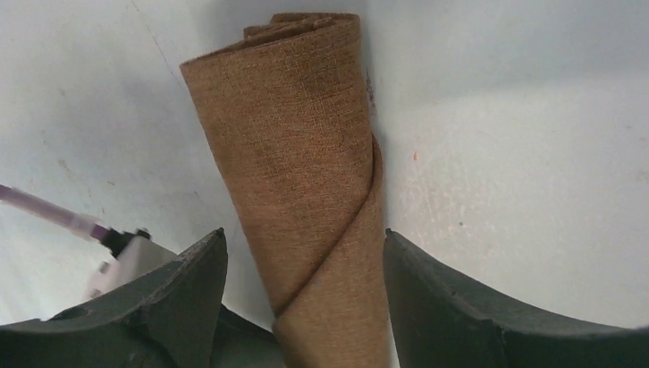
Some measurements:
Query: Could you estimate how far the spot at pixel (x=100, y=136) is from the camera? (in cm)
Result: Around 29.0 cm
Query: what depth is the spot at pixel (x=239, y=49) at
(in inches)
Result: Around 6.9 in
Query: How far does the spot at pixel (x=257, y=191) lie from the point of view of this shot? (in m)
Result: Around 0.206 m
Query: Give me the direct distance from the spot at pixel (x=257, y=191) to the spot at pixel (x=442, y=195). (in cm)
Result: Around 9.9 cm
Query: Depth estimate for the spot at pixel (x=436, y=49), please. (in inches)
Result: Around 7.0 in
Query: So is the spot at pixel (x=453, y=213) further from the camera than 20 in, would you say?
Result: No
